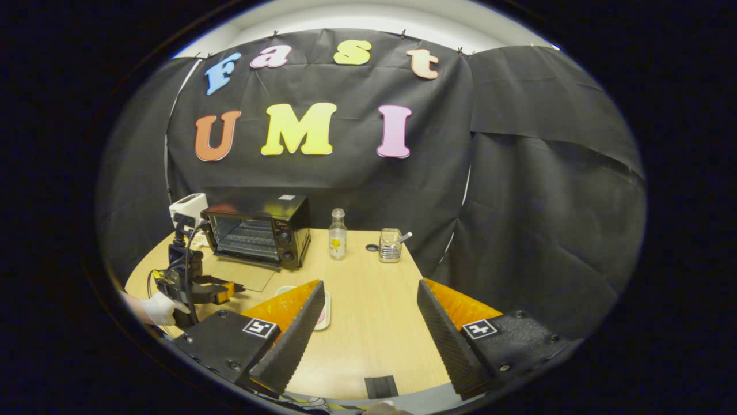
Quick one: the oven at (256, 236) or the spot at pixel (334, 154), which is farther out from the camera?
the spot at pixel (334, 154)
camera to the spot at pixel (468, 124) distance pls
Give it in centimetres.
approximately 78.1 centimetres
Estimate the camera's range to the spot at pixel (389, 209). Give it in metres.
approximately 0.876 metres
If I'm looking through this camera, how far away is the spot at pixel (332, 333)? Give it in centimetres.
approximately 30.5 centimetres
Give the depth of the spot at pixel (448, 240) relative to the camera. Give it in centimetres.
approximately 97.1 centimetres
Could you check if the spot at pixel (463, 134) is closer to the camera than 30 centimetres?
no
